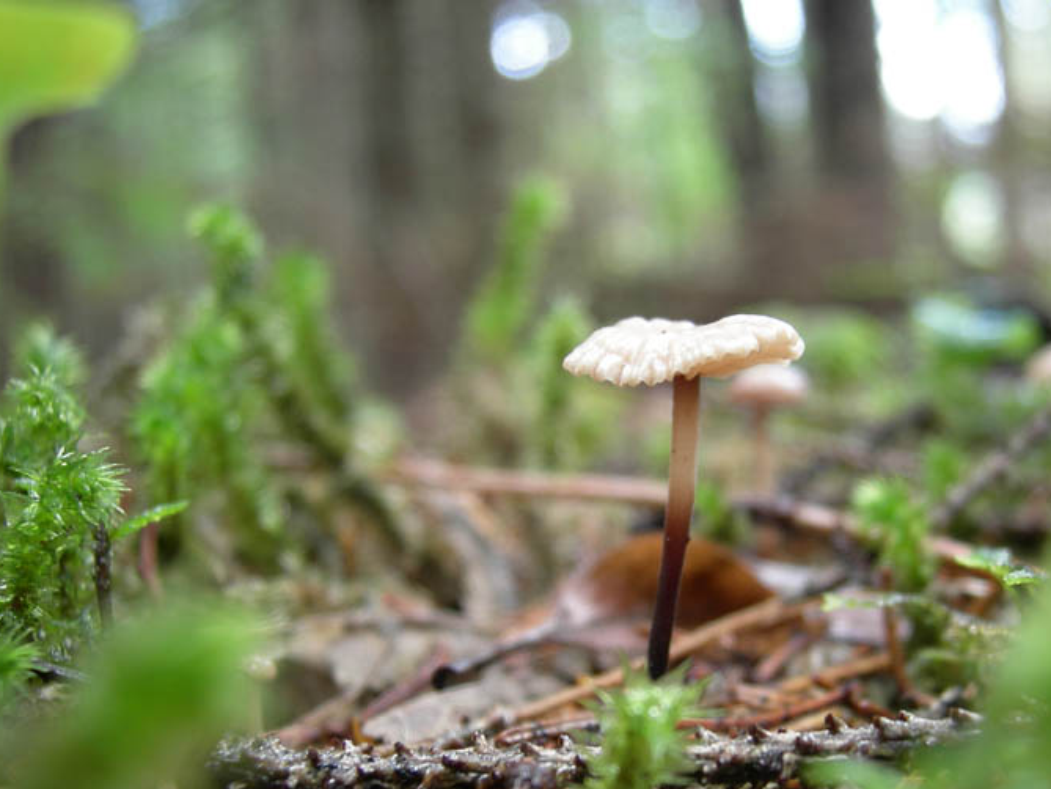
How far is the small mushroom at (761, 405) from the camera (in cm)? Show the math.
Edge pixels: (742, 371), (769, 492)
Physical size: about 2.4 cm
Size in the image = sqrt((769 - 742)^2 + (492 - 371)^2) = 124 px
Focal length: about 1380 px
Distance = focal length * physical size / size in the image = 1380 * 2.4 / 124 = 26.7 cm
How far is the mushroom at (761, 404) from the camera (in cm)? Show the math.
Edge pixels: (743, 371), (770, 491)
Physical size: about 2.4 cm
Size in the image = sqrt((770 - 743)^2 + (491 - 371)^2) = 123 px
Distance = focal length * physical size / size in the image = 1380 * 2.4 / 123 = 26.9 cm
